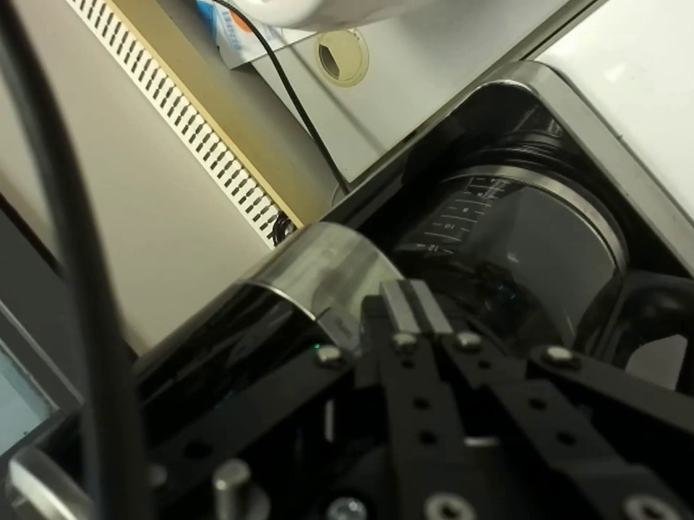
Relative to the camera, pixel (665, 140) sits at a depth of 33.9 centimetres.
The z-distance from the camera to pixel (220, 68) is 64.3 centimetres.
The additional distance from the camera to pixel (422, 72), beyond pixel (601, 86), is 20.6 centimetres.
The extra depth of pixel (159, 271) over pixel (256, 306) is 36.4 centimetres.
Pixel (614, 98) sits 34.2 centimetres from the camera.
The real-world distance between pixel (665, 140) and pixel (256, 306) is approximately 29.0 centimetres.
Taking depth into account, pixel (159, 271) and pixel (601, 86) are 42.3 centimetres apart.
